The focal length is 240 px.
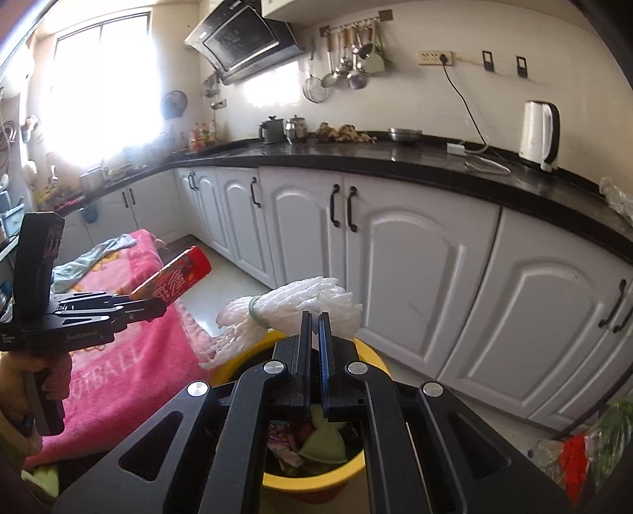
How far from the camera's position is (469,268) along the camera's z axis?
0.464 meters

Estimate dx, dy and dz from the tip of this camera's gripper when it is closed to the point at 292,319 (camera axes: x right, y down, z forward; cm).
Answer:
(-1.4, -0.1, 1.0)

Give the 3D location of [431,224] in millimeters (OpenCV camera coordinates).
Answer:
(258, -78, 492)

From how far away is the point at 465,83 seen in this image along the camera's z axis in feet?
2.038

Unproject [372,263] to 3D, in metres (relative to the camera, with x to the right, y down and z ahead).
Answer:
(0.161, 0.010, 0.670)

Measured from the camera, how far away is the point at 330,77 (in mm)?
1001

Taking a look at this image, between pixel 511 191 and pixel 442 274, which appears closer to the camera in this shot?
pixel 511 191

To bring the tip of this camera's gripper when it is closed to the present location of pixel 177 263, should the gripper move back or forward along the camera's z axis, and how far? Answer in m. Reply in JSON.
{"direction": "forward", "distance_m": 0.088}

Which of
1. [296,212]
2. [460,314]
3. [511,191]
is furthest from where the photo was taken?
[296,212]

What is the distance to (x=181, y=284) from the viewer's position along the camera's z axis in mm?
214

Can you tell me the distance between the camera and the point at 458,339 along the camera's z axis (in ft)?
1.808

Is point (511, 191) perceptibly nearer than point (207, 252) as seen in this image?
Yes

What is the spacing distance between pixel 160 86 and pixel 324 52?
1784mm

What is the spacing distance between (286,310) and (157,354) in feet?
0.956

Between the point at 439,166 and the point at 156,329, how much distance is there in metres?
0.605

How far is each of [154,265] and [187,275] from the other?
42.2 centimetres

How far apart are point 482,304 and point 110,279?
946 mm

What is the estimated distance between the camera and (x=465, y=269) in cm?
47.2

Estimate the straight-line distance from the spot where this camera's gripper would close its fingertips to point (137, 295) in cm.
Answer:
18.1

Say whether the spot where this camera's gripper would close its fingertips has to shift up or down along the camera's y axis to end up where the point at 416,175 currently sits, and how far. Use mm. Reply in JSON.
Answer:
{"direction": "up", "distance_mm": 210}

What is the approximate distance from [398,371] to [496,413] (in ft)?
1.411

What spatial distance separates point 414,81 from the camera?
2.505 feet

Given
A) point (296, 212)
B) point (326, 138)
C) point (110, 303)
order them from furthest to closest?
point (326, 138) → point (296, 212) → point (110, 303)

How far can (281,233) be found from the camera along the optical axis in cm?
92.6

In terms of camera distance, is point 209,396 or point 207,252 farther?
point 207,252

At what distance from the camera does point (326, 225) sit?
0.733 meters

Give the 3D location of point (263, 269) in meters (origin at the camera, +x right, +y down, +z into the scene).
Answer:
(-0.252, 0.049, 1.176)
